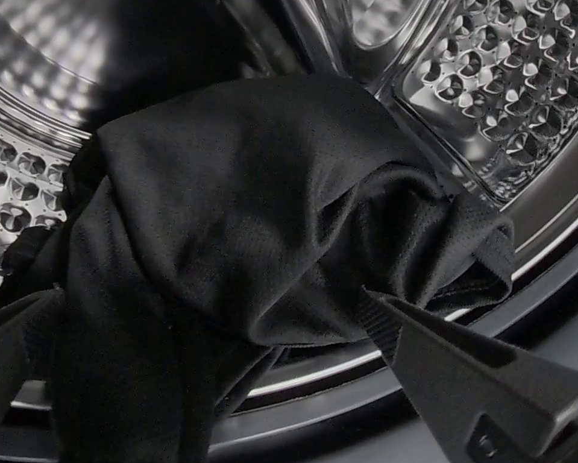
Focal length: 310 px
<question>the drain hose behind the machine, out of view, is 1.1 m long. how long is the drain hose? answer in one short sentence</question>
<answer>the drain hose is 1.1 m long.</answer>
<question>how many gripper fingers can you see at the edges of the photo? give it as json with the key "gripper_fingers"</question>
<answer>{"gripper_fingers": 2}</answer>
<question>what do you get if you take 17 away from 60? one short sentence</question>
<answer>60 minus 17 is 43.</answer>
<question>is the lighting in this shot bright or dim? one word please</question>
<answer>dim</answer>
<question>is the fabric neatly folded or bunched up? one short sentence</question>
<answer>the fabric is bunched up and crumpled.</answer>
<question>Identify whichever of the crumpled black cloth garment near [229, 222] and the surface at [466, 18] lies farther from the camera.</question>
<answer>the surface at [466, 18]</answer>
